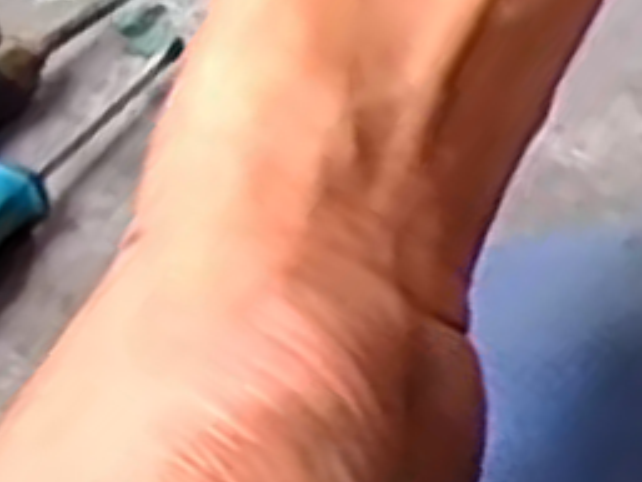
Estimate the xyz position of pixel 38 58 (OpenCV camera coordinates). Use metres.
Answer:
(-0.093, -0.060, 0.574)

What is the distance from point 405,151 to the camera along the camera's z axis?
0.254 metres

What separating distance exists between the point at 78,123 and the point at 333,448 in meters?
0.370

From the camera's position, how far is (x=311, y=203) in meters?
0.238

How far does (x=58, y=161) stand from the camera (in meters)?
0.546

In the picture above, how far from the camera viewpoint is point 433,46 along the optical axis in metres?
0.263

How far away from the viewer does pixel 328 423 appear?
0.704 ft

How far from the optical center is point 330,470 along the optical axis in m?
0.211

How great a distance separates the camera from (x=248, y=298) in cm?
22.3

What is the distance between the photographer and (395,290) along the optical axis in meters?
0.245

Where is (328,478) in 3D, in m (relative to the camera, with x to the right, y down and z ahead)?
(0.001, 0.028, 0.210)

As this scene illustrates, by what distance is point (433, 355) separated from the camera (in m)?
0.251

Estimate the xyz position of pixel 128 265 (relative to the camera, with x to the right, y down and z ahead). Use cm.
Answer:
(-2.6, 0.3, 23.6)
